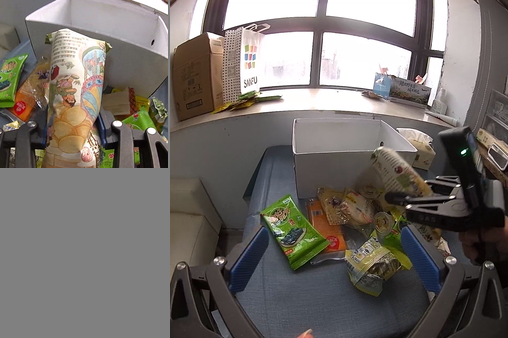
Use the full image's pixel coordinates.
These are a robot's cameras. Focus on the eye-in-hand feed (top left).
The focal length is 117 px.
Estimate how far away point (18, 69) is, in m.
0.245
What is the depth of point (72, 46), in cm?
9.4
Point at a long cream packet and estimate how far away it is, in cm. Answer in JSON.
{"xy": [75, 96], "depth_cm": 7.5}
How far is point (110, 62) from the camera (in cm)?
19.2
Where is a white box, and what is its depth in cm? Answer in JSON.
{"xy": [132, 62], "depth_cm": 16.9}
